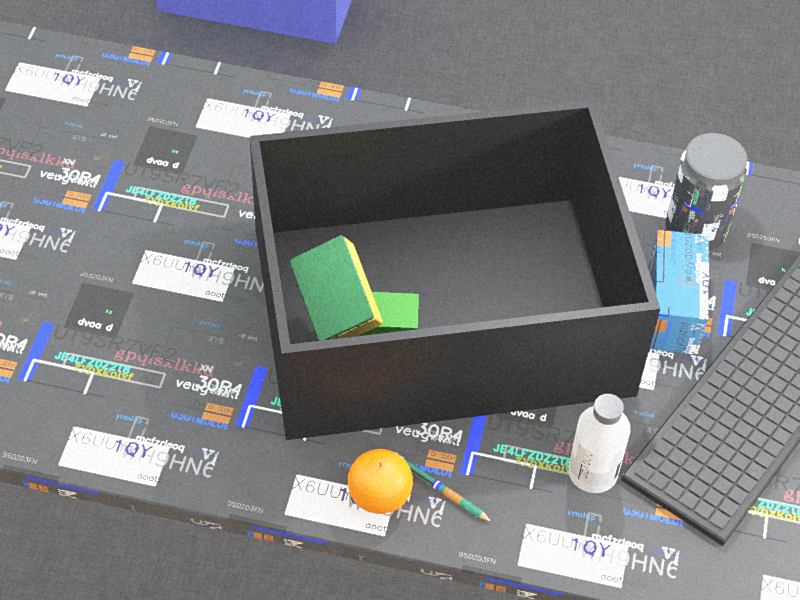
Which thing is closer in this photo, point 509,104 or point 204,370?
point 204,370

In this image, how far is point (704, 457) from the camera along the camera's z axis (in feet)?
5.93

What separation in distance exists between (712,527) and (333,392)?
42.8 centimetres

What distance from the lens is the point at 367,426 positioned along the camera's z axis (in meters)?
1.83

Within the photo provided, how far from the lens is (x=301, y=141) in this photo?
1869 mm

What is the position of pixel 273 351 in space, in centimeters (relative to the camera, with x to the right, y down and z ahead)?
(-14.4, 5.9, 188.3)

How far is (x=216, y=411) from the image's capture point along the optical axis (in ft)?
6.05

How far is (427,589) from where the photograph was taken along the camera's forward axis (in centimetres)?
272.1

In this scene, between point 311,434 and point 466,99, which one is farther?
point 466,99

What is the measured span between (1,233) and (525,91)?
1.62 meters

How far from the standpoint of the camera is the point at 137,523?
2777 mm

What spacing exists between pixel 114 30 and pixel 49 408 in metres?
1.77

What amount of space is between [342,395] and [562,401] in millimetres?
258

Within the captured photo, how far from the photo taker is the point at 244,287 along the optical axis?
76.68 inches

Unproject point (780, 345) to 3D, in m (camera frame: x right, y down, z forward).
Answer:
(0.437, 0.052, 1.901)

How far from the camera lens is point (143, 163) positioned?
2056 mm

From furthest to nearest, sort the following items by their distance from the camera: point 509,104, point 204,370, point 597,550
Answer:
1. point 509,104
2. point 204,370
3. point 597,550
